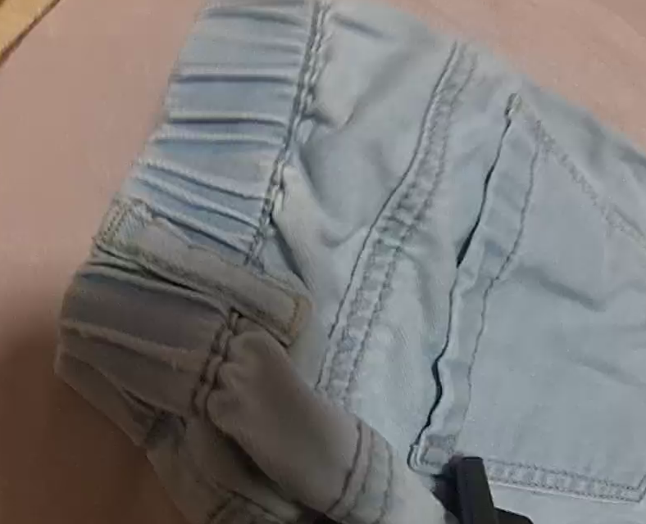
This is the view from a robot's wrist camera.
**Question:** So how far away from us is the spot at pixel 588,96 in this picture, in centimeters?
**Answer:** Roughly 21.5 cm.

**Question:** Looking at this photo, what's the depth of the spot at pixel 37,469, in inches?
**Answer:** Roughly 4.2 in.

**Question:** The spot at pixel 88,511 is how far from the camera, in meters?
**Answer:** Roughly 0.107 m.

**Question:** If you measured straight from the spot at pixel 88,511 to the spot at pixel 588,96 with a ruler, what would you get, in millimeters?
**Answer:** Roughly 261 mm.

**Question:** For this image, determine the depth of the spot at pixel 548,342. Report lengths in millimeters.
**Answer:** Roughly 141 mm.

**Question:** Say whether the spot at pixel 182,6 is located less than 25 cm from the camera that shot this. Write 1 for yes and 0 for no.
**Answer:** 1

